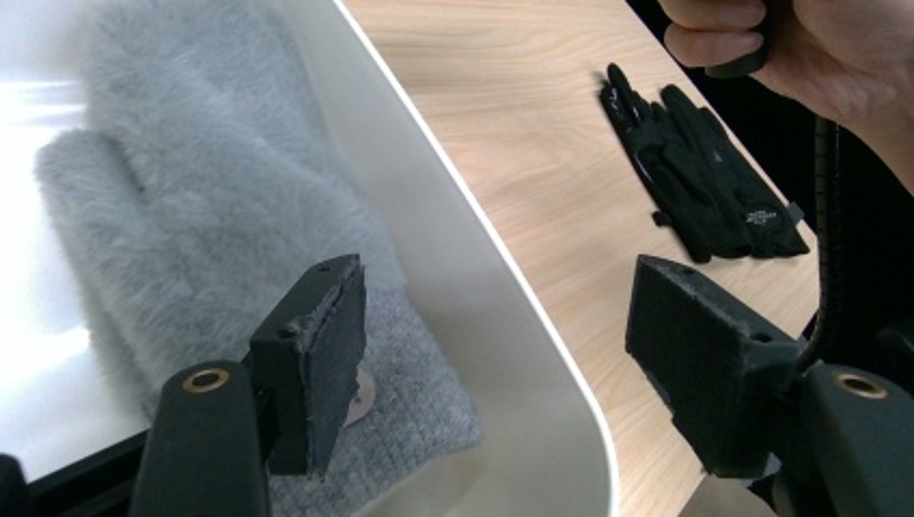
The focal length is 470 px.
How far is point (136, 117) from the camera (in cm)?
16.1
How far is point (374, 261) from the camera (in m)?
0.165
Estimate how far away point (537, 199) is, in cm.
33.6
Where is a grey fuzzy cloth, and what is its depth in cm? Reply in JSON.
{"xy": [203, 201], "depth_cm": 15.3}
